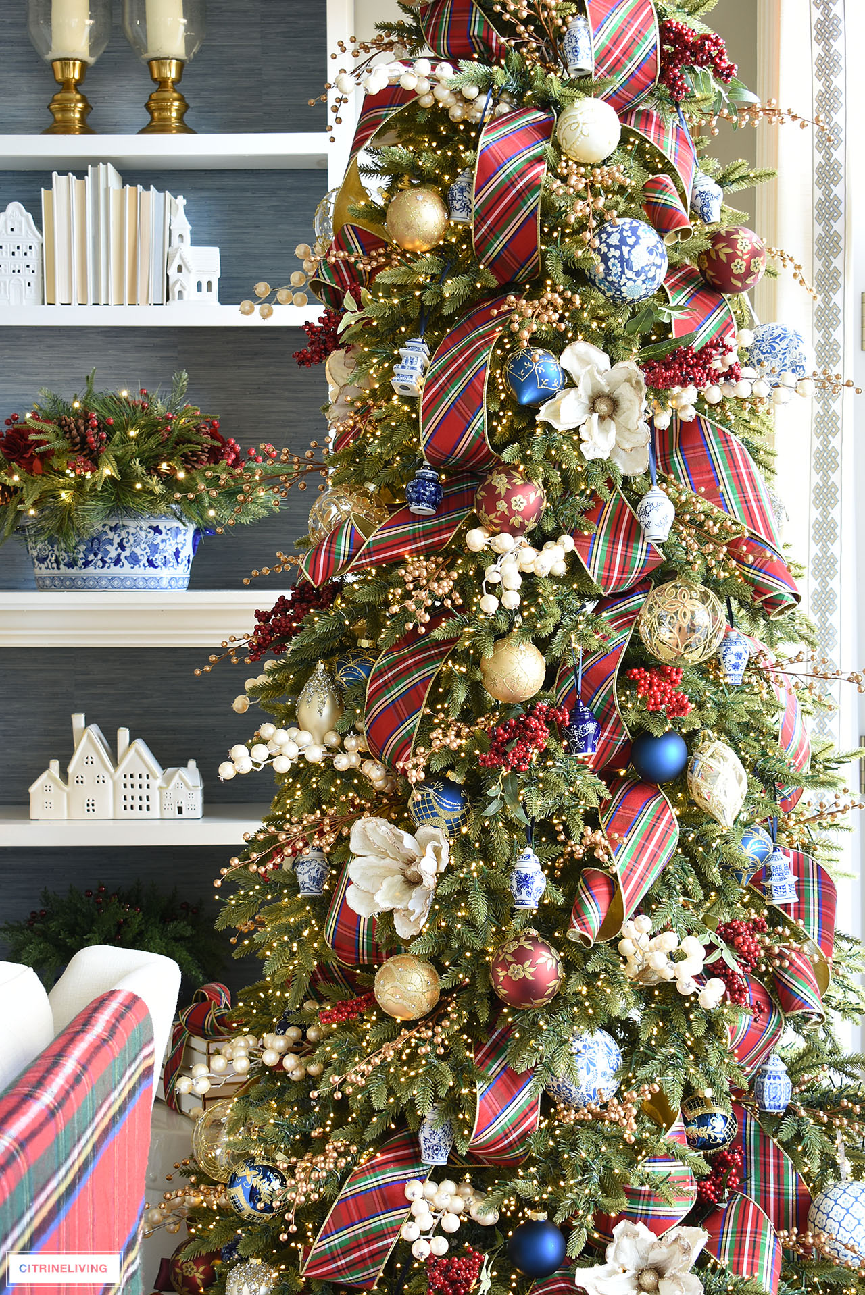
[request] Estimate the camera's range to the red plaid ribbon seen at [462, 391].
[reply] 2.0 metres
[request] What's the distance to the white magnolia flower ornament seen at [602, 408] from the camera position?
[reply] 2.0 metres
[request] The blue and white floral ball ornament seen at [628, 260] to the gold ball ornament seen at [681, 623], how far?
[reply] 0.5 metres
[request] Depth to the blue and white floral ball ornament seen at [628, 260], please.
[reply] 2.0 metres
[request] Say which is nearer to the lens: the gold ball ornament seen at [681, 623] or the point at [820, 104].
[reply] the gold ball ornament seen at [681, 623]
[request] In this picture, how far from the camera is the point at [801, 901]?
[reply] 2.1 metres
